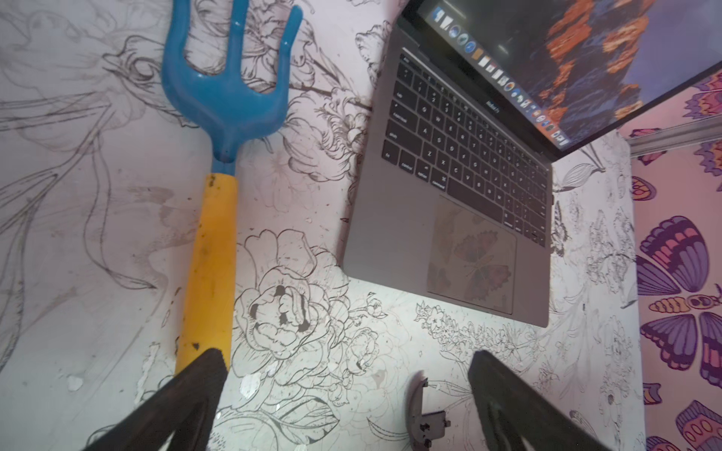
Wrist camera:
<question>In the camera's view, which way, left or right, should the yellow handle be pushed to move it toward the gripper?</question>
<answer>right</answer>
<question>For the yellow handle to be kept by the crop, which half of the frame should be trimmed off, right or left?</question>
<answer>right</answer>
